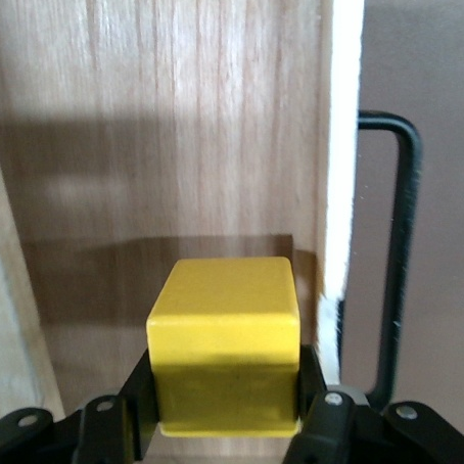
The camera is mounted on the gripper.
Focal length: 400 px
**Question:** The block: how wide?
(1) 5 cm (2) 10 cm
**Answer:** (1) 5 cm

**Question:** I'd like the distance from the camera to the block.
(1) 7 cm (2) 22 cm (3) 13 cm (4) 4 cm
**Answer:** (3) 13 cm

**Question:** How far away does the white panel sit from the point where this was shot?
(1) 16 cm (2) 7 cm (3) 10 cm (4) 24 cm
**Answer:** (1) 16 cm

